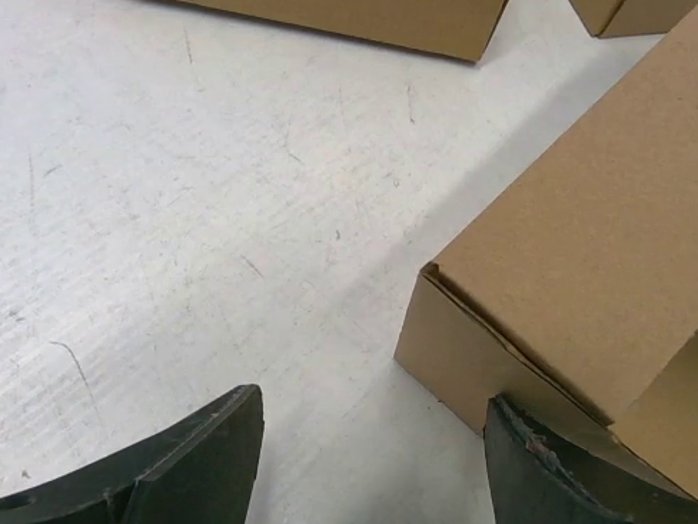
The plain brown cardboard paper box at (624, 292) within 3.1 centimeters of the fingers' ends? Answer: No
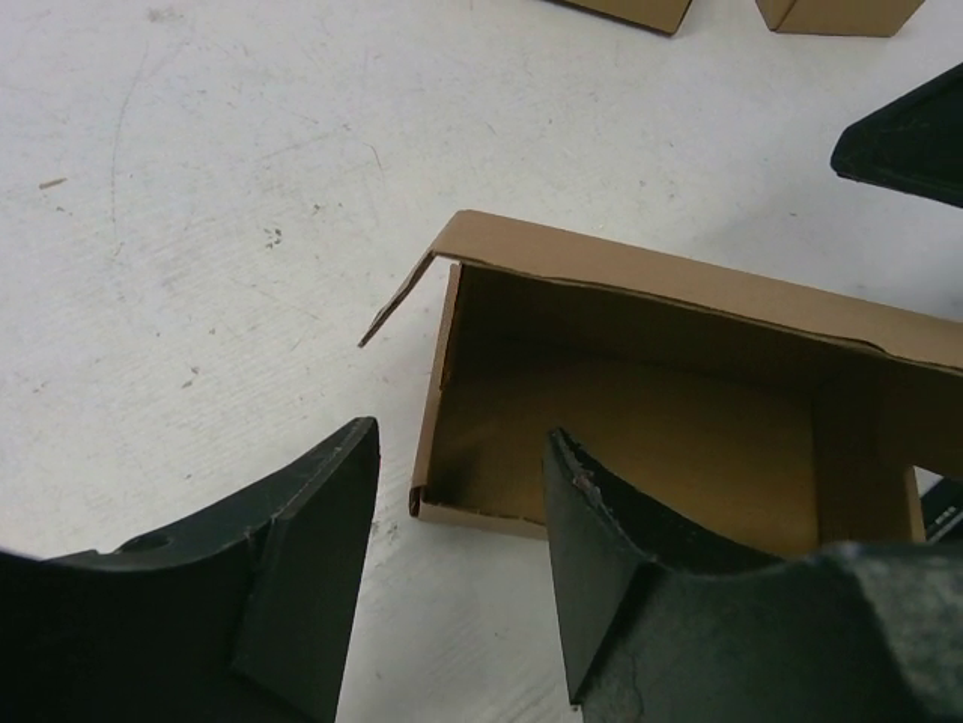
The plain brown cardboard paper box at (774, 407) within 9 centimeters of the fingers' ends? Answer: No
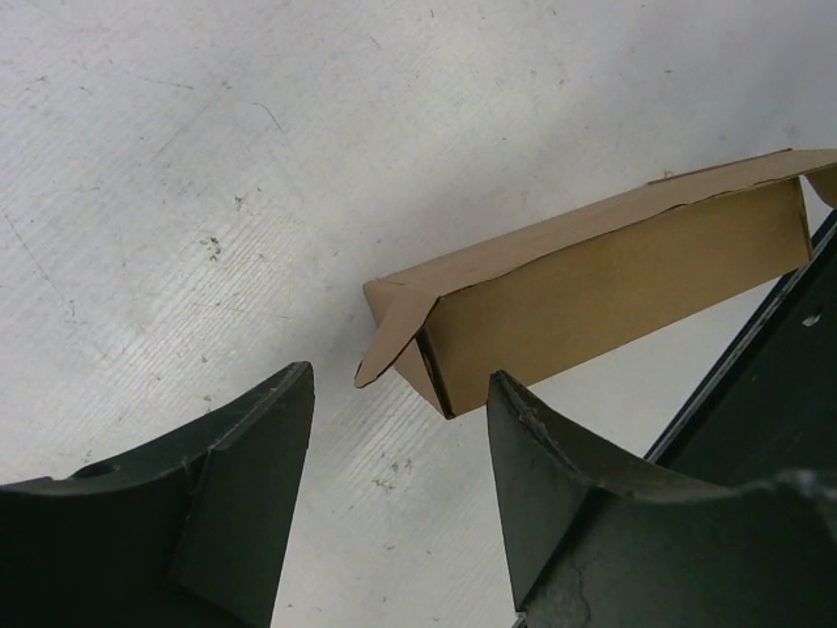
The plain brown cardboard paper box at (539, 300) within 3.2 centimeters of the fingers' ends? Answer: No
